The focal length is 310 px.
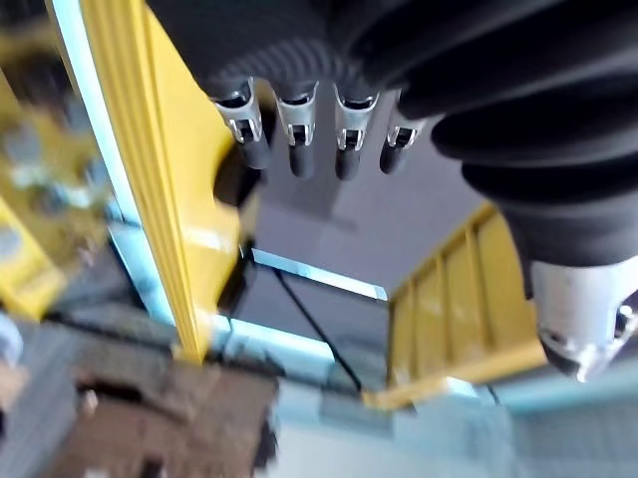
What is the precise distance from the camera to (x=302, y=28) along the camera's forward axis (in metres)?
0.063

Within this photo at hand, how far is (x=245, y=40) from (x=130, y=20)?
0.666ft

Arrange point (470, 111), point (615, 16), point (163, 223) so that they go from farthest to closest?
1. point (163, 223)
2. point (470, 111)
3. point (615, 16)

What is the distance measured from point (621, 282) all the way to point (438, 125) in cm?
7.9

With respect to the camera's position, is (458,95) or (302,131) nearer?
(458,95)

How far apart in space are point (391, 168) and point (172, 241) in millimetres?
311

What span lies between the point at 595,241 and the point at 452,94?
6.0 centimetres

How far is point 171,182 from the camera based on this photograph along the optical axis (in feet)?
1.060

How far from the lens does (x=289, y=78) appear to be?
0.075 m

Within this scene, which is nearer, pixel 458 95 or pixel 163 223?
pixel 458 95

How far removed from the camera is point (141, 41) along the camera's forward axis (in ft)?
0.695

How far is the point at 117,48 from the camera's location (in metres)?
0.211

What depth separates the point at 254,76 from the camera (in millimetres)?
81

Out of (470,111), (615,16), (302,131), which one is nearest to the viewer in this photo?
(615,16)

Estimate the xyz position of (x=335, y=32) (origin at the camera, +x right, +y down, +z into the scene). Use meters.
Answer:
(0.002, -0.044, 0.060)

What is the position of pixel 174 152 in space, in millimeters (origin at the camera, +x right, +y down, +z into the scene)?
(-148, -103, 305)

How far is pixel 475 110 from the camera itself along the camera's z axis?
63 mm

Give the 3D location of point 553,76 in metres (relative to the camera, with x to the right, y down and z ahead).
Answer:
(0.036, -0.028, 0.048)

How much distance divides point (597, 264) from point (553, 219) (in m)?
0.028

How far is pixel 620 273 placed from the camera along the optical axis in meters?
0.092

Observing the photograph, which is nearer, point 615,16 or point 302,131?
point 615,16

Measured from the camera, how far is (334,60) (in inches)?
2.63

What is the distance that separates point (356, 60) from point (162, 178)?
0.292 meters
